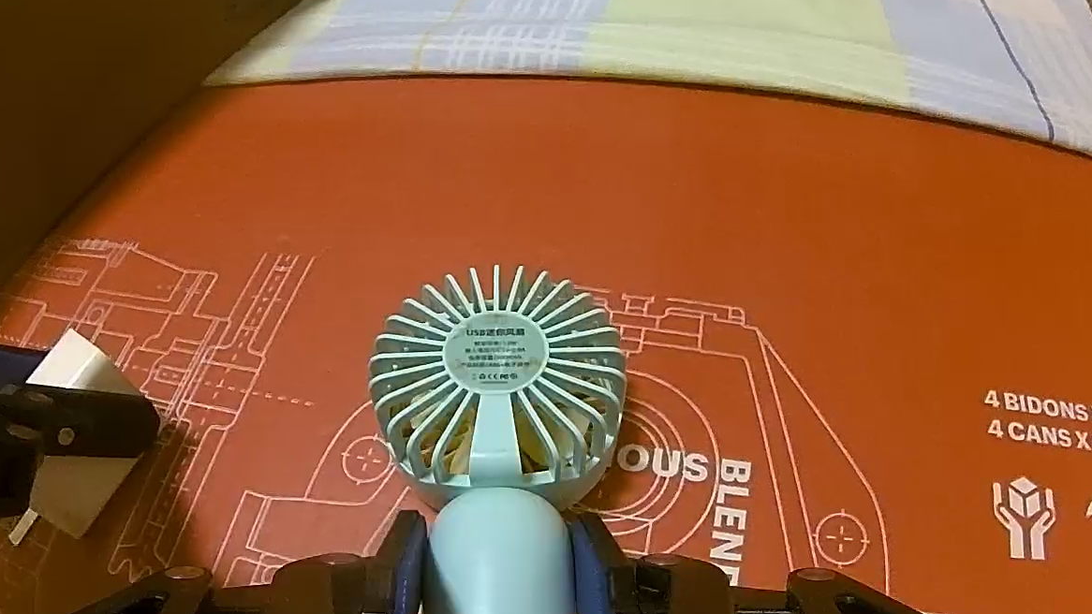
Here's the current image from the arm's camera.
(1) How much distance separates the camera from the red cardboard sheet at (x=955, y=358), in centimetres?
Solution: 19.1
(2) Is the brown box at (x=23, y=62) farther from the camera than the fan at (x=502, y=387), or is it the other way around?
Solution: brown box
(3) gripper aperture needed for the fan at (x=502, y=387), in centimetres?
Solution: 5.5
(4) Checking: how far is the red cardboard sheet at (x=955, y=358) from the fan at (x=502, y=387), in centimetres?
Solution: 15.4
